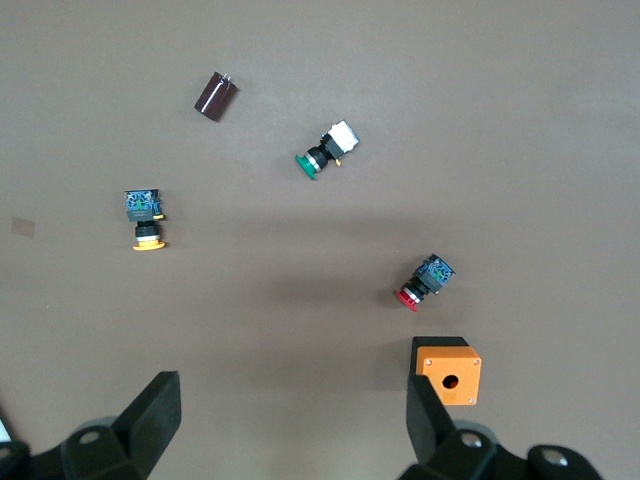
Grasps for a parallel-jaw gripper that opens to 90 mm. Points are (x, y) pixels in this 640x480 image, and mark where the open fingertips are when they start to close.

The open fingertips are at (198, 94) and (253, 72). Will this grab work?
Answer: No

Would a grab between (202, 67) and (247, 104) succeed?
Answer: Yes

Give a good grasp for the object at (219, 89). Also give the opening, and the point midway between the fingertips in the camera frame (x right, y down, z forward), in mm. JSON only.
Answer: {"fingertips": [[200, 85], [234, 110]], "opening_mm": 51, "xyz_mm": [-131, -180, 482]}

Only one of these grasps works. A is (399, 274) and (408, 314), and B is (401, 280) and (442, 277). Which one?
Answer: A

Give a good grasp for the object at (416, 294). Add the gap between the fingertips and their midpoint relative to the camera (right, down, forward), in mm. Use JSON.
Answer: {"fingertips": [[404, 258], [441, 297]], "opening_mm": 80, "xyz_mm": [141, 51, 538]}

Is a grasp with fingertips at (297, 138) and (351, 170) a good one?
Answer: Yes

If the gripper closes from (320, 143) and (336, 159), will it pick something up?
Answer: No

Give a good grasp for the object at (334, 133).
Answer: [[313, 132], [342, 169]]

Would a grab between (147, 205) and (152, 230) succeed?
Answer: No

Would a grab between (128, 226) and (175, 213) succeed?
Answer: Yes

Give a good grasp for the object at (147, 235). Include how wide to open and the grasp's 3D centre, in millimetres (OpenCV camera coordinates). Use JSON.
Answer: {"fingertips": [[143, 184], [156, 250]], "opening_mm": 89, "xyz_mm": [-230, -32, 513]}

